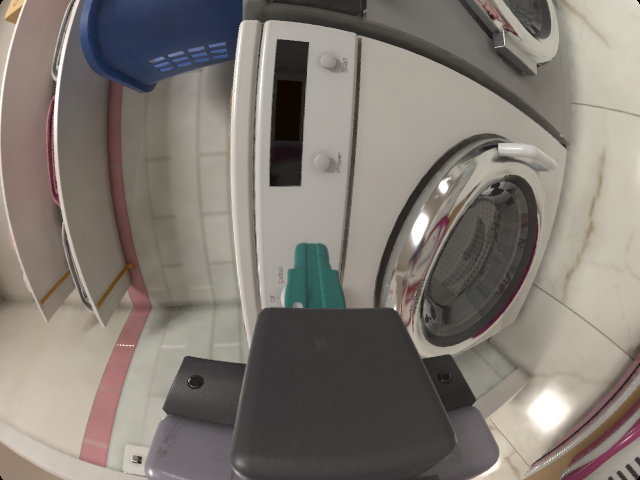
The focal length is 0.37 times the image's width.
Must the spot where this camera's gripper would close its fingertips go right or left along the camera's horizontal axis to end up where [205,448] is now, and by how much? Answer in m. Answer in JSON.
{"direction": "left", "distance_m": 0.017}

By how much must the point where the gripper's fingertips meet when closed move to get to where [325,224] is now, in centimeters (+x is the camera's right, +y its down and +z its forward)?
(1.2, -2.6, 8.9)

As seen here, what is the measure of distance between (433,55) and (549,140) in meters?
0.407

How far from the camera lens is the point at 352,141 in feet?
0.785

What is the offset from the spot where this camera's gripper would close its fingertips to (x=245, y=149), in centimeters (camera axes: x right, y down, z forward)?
(-6.3, -9.4, 3.8)

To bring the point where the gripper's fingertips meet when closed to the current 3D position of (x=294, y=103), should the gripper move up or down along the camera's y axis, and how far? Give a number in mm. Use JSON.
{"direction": "up", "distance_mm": 138}

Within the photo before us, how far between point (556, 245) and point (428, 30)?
716mm

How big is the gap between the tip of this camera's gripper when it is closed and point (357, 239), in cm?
12.5

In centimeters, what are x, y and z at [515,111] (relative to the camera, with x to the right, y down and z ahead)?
(35.0, -23.0, 28.3)

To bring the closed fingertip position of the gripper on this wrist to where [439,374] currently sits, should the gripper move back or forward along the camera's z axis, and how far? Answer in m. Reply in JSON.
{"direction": "back", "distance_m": 0.114}

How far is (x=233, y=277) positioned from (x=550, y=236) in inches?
44.77

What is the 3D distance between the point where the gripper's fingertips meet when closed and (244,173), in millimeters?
108

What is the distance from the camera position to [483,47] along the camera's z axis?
8.39 inches

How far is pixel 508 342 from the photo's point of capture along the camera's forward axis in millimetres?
641

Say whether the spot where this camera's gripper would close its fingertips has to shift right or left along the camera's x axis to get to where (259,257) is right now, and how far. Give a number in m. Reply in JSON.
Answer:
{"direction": "left", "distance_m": 0.059}

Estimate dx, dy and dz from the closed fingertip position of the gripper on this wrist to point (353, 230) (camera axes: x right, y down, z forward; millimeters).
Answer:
(45, -21, 107)

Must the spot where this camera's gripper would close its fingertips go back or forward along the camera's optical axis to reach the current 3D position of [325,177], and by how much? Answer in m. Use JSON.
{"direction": "forward", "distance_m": 0.069}

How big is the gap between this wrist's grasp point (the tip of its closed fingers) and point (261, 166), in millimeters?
104

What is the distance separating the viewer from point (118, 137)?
1.842 ft

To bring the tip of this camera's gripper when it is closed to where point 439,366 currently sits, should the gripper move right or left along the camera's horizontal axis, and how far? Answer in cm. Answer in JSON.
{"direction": "right", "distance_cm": 4.1}
